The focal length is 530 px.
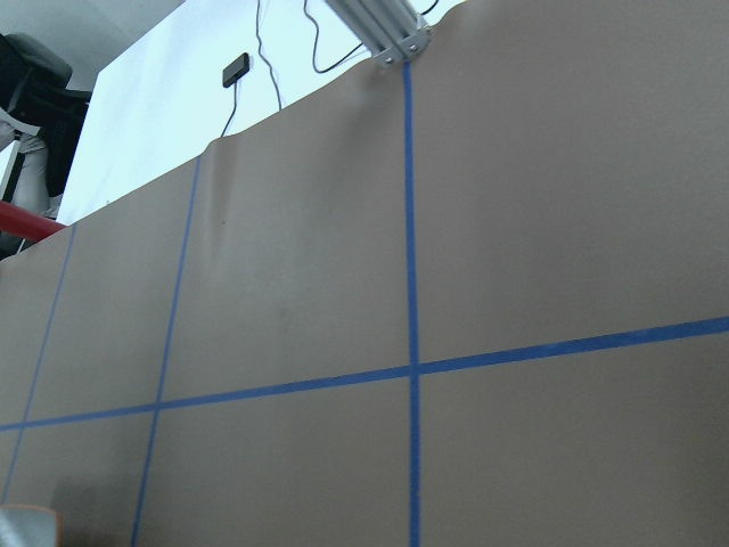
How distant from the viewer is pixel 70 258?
1.042m

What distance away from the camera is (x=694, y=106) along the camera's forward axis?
40.9 cm

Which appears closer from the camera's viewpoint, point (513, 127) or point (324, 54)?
point (513, 127)

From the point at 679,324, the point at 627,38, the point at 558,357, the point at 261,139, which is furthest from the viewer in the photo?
the point at 261,139

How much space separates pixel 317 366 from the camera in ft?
1.831

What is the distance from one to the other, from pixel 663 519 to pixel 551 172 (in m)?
0.280

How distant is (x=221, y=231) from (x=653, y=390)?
1.883 feet

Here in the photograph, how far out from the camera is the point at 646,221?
1.326ft

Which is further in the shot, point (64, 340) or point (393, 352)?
point (64, 340)

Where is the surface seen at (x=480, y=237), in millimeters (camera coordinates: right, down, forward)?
(107, -32, 488)

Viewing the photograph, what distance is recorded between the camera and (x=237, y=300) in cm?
67.6

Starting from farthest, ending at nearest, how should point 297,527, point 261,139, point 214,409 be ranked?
point 261,139, point 214,409, point 297,527

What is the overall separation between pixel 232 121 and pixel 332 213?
54.1cm

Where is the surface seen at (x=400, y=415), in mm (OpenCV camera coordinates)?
(32, 131, 478)

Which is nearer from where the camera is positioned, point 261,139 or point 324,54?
point 261,139

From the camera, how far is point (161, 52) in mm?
1397

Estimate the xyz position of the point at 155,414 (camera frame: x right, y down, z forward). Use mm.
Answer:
(-280, 191, 703)

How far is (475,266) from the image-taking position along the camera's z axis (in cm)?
48.2

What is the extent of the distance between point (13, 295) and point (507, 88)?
114.7 centimetres

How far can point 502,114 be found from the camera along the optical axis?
20.39 inches

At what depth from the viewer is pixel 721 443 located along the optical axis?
33.2 cm

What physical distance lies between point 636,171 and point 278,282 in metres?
0.401

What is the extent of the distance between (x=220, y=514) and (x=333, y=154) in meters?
0.435
